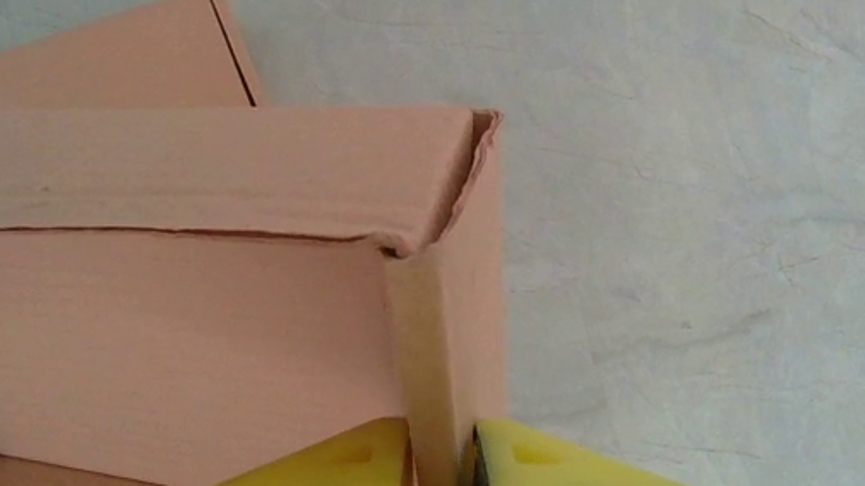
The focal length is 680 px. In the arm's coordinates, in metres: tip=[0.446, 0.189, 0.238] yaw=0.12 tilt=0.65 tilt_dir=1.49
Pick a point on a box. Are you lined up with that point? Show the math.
Box: at (100, 355)
Spot straight below the gripper: (443, 452)
Offset right in the image ≈ -0.065 m
Offset up in the image ≈ 0.012 m
Image right, in the arm's axes = (cos(yaw), sin(yaw)) = (cos(0.12), sin(0.12)) = (0.993, 0.120)
Image up, in the arm's axes = (-sin(yaw), cos(yaw)) = (-0.120, 0.993)
Move = offset right * image right + offset up * image up = -0.065 * (0.993, 0.120) + 0.012 * (-0.120, 0.993) = (-0.066, 0.004) m
Goal = tip + move = (0.446, 0.189) + (-0.066, 0.004) = (0.380, 0.193) m
Length of the move = sqrt((-0.066)^2 + 0.004^2) = 0.066 m
Lined up (within 0.02 m)? 0.066 >= 0.02, so no
